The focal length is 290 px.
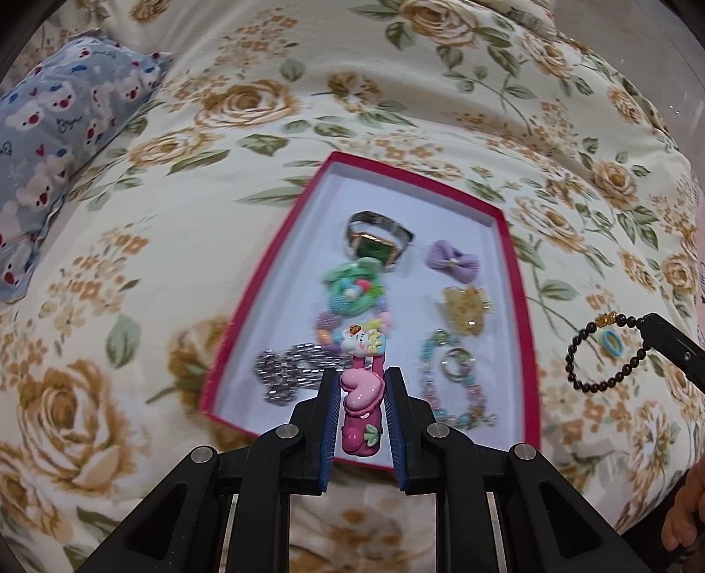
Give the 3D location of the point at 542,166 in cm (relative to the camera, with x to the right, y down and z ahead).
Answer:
(40.8, -27.0, 48.1)

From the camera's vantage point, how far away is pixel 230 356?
0.16 metres

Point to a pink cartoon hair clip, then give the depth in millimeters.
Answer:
[361, 404], 114 millimeters

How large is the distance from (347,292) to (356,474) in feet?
0.40

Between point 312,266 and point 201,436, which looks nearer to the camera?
point 201,436

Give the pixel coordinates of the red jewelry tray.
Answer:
[516,284]

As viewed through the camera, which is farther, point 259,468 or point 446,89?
point 446,89

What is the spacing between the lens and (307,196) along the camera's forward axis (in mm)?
254

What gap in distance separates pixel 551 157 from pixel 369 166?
1.660ft

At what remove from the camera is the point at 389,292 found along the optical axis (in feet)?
0.76

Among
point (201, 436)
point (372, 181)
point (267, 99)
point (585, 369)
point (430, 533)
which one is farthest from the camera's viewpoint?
point (267, 99)

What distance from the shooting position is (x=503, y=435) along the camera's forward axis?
0.557 feet

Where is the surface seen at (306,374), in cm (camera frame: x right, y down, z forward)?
(-3.0, 5.6, 17.6)

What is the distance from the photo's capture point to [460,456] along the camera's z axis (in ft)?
0.21

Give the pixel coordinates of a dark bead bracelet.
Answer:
[603,353]

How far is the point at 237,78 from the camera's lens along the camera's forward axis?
0.39 m

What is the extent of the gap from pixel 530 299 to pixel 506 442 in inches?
6.28

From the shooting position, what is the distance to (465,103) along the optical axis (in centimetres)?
44.8

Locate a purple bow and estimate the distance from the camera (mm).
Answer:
(451, 260), 251 mm

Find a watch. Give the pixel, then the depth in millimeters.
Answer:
(378, 240), 228 millimeters

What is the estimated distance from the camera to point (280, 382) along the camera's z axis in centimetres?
16.9

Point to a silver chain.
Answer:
[288, 374]

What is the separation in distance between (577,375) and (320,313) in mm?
248
